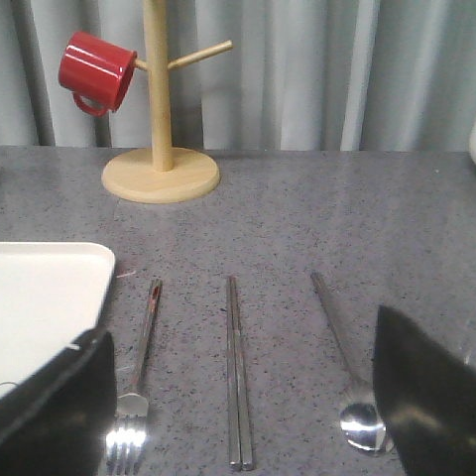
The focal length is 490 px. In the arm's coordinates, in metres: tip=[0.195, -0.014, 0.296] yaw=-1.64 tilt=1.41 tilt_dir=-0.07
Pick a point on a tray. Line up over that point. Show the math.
Tray: at (3, 317)
Where the gripper would land: below the image
Error right in the image ~ -0.199 m
Error up in the image ~ 0.222 m
Image right, in the arm's axes = (cos(yaw), sin(yaw)) = (cos(-1.64), sin(-1.64)) = (-0.069, -0.998)
Image up, in the arm's axes = (-sin(yaw), cos(yaw)) = (0.998, -0.069)
Move = error right * image right + error up * image up = -0.199 * (-0.069, -0.998) + 0.222 * (0.998, -0.069) = (0.235, 0.183) m
Target = tip + move = (0.195, -0.014) + (0.235, 0.183) = (0.430, 0.169) m
Distance to move = sqrt(0.235**2 + 0.183**2) = 0.298 m
Lined up to begin with (within 0.02 m)? 0.298 >= 0.02, so no
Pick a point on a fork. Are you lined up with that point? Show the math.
Fork: at (137, 377)
Where the gripper would land: below the image
Error right in the image ~ -0.082 m
Error up in the image ~ 0.165 m
Image right, in the arm's axes = (cos(yaw), sin(yaw)) = (cos(-1.64), sin(-1.64)) = (-0.069, -0.998)
Image up, in the arm's axes = (-sin(yaw), cos(yaw)) = (0.998, -0.069)
Move = error right * image right + error up * image up = -0.082 * (-0.069, -0.998) + 0.165 * (0.998, -0.069) = (0.170, 0.070) m
Target = tip + move = (0.195, -0.014) + (0.170, 0.070) = (0.365, 0.056) m
Distance to move = sqrt(0.170**2 + 0.070**2) = 0.184 m
Lined up (within 0.02 m)? 0.184 >= 0.02, so no
